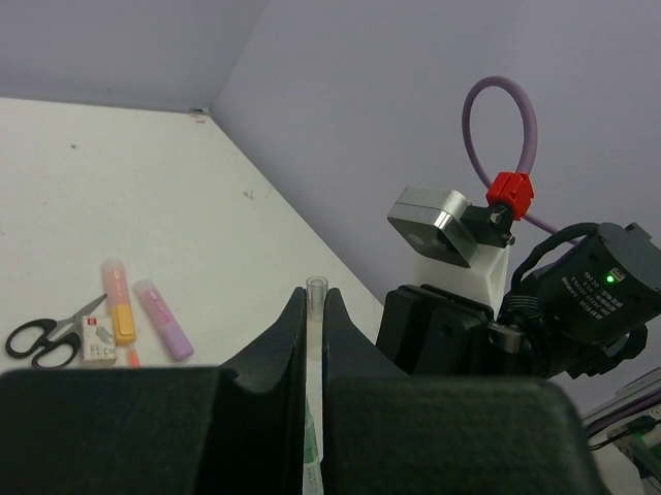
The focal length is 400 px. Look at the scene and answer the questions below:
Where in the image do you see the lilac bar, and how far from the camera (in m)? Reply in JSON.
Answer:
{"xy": [163, 321], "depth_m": 0.481}

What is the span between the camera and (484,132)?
2.337ft

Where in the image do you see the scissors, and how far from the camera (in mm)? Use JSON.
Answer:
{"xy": [41, 338], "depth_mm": 395}

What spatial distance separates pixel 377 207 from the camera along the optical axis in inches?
33.00

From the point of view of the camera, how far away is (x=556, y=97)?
0.651 m

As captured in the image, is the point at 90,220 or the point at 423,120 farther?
the point at 423,120

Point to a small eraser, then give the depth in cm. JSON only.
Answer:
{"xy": [98, 341], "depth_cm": 41.5}

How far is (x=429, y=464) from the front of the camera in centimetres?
3.0

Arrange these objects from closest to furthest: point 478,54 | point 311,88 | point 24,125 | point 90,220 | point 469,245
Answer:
point 469,245
point 90,220
point 24,125
point 478,54
point 311,88

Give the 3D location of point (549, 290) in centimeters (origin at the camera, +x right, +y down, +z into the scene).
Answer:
(13.0, 2.4, 24.4)

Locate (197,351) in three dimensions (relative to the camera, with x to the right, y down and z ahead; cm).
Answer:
(-17.3, 12.5, 49.9)

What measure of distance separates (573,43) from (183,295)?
0.702 m

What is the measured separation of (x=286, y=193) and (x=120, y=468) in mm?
923

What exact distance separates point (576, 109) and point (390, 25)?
0.365 metres

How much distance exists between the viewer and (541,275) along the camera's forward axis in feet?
0.836

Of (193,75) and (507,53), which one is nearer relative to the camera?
(507,53)

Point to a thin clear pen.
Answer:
[315, 284]

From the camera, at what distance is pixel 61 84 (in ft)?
2.223

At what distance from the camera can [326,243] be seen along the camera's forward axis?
899mm

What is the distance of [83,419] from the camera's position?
3.2 centimetres

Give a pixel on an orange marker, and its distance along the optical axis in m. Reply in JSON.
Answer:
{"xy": [120, 307], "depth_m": 0.455}

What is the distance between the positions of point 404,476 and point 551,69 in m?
0.772
